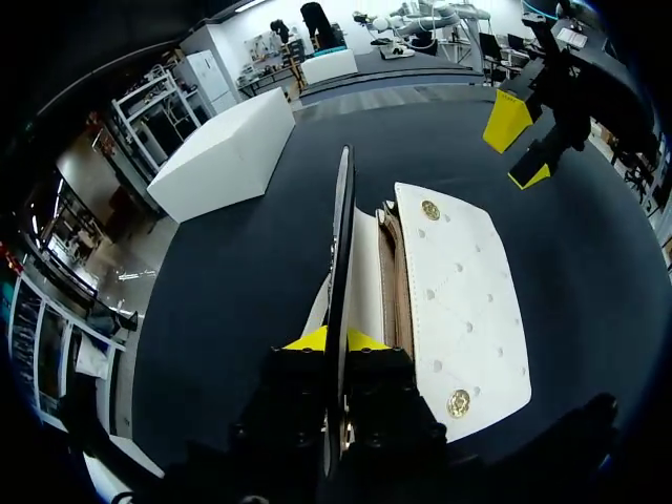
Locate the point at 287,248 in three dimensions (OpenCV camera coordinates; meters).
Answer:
(-0.074, -0.003, 0.335)

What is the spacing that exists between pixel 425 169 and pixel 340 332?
1.163ft

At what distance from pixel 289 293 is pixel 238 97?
5.499 metres

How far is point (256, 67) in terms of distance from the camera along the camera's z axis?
3750 mm

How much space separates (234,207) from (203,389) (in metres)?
0.369

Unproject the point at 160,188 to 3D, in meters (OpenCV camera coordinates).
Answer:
(-0.437, -0.154, 0.410)

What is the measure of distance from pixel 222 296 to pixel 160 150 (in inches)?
122.85

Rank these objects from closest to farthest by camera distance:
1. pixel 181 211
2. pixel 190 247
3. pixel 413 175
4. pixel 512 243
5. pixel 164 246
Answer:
pixel 512 243 < pixel 413 175 < pixel 190 247 < pixel 181 211 < pixel 164 246

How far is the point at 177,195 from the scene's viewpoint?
0.433 meters

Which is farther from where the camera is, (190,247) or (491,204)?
(190,247)

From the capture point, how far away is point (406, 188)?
185 millimetres

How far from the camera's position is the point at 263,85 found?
161.61 inches

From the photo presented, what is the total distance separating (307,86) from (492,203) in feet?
4.173

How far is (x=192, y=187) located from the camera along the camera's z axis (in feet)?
1.359

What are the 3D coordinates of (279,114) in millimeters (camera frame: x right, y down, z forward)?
(-159, -388, 537)

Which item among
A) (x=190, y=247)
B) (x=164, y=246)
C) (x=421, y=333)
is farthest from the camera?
(x=164, y=246)

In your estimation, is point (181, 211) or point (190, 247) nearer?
point (190, 247)

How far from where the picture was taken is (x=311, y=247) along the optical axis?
323mm

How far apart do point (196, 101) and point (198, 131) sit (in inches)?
160.69

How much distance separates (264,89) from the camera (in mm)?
4196

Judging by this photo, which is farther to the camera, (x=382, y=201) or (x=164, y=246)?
(x=164, y=246)

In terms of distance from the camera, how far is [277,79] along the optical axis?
4026 millimetres

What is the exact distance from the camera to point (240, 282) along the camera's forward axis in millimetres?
322
